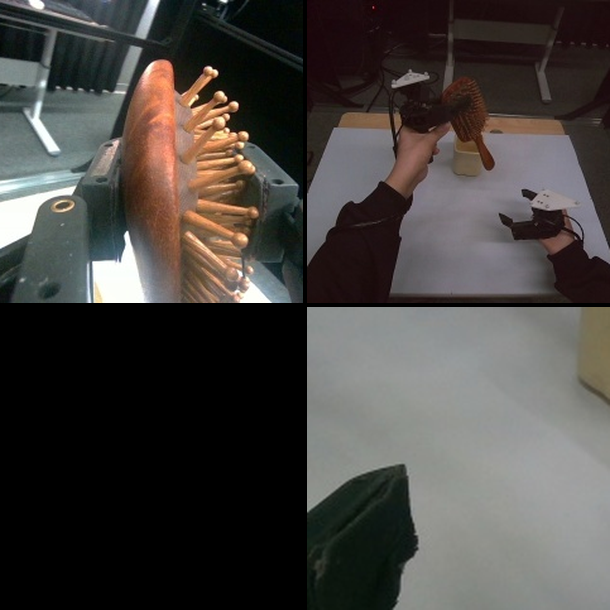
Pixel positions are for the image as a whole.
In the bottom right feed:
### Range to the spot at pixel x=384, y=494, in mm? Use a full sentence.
The z-distance from the camera to the spot at pixel x=384, y=494 is 82 millimeters.

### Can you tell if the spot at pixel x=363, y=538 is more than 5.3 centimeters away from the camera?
Yes

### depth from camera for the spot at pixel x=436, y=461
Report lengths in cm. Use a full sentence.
Looking through the camera, the spot at pixel x=436, y=461 is about 25.2 centimeters away.

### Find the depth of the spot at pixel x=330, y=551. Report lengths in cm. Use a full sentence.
From where the picture was taken, the spot at pixel x=330, y=551 is about 6.6 centimeters away.

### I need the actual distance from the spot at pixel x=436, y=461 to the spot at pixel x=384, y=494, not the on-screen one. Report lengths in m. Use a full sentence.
The 3D distance between the spot at pixel x=436, y=461 and the spot at pixel x=384, y=494 comes to 0.170 meters.

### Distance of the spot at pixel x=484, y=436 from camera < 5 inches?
No

